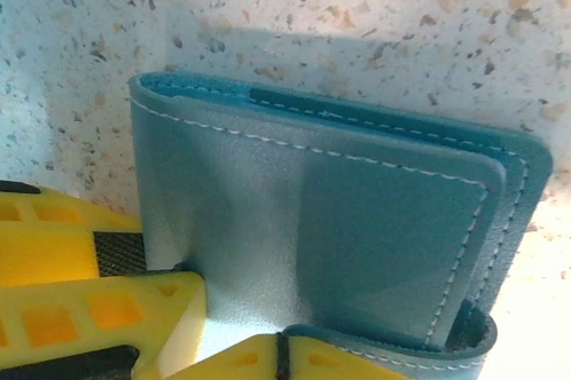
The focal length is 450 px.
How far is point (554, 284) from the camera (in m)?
0.09
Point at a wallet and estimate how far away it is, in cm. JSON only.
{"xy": [354, 226], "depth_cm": 8.3}
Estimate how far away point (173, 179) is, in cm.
9.4
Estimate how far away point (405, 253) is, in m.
0.08
